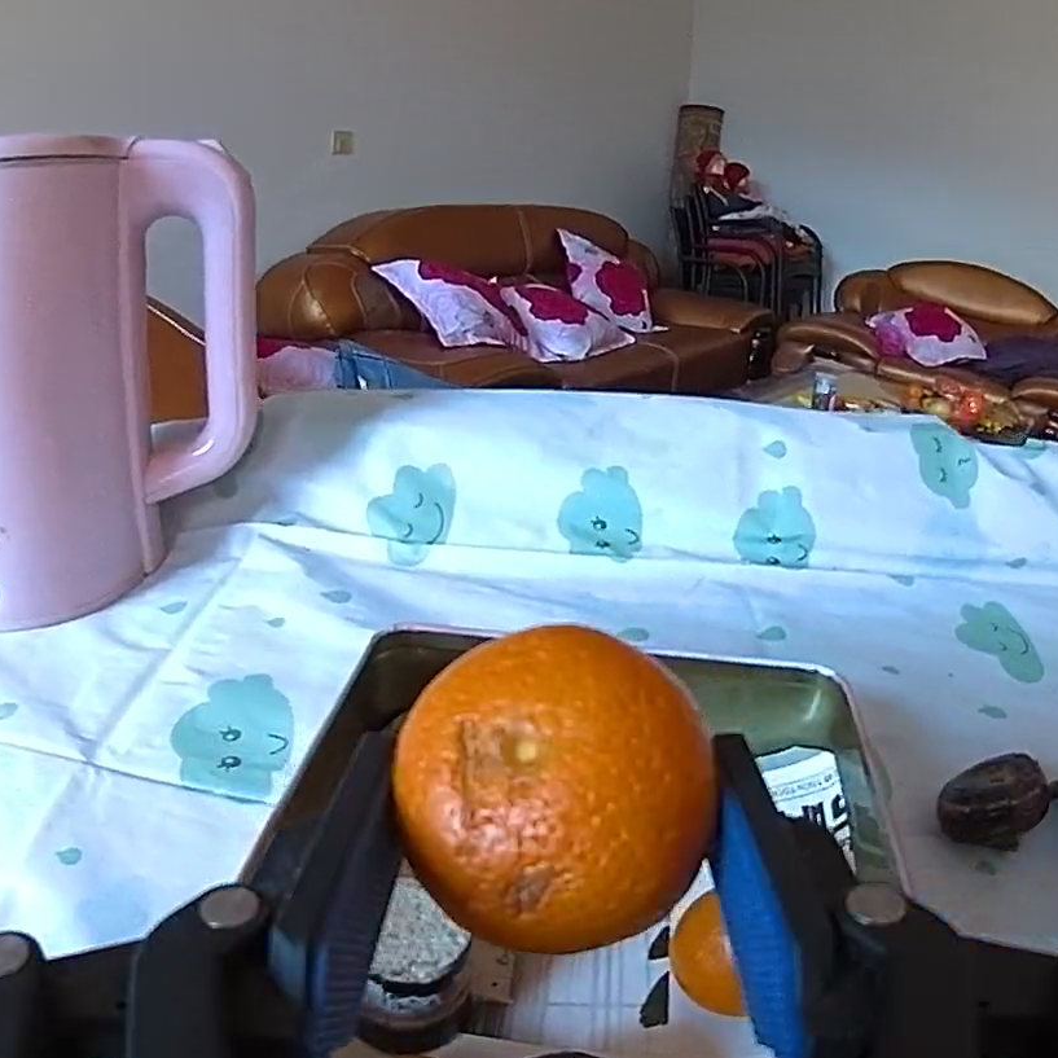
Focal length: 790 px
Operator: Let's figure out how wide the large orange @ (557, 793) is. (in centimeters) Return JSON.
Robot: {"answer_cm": 4.2}
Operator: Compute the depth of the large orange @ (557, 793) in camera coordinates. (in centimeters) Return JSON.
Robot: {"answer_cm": 9.3}
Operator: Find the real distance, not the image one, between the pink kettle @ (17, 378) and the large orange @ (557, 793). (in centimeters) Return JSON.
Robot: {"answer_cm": 30.7}
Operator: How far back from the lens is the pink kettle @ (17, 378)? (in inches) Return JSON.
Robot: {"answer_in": 10.8}
